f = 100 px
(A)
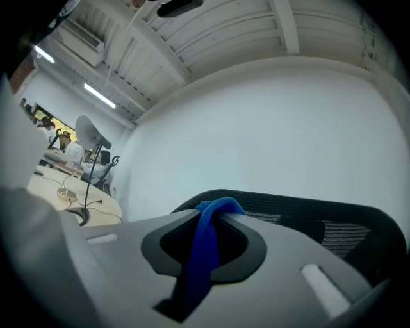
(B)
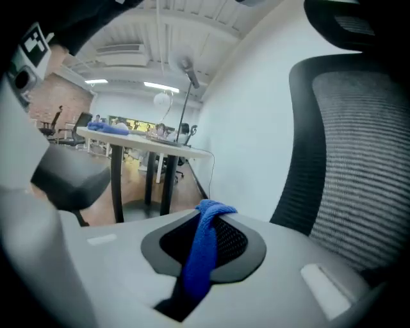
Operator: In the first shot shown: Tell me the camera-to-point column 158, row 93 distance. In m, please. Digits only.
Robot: 1.86
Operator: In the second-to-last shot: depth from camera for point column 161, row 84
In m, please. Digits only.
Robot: 1.61
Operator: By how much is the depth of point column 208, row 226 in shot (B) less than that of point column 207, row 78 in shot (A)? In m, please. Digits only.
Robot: 1.03
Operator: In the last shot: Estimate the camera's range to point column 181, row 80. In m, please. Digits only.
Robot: 2.55
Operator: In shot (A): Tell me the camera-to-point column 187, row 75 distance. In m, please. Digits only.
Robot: 1.31
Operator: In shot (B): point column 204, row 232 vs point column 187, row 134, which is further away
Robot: point column 187, row 134
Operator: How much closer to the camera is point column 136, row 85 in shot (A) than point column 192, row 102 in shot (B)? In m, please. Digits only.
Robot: 1.56
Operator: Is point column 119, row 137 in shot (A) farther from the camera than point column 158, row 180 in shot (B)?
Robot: yes
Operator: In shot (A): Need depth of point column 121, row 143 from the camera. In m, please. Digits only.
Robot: 2.52
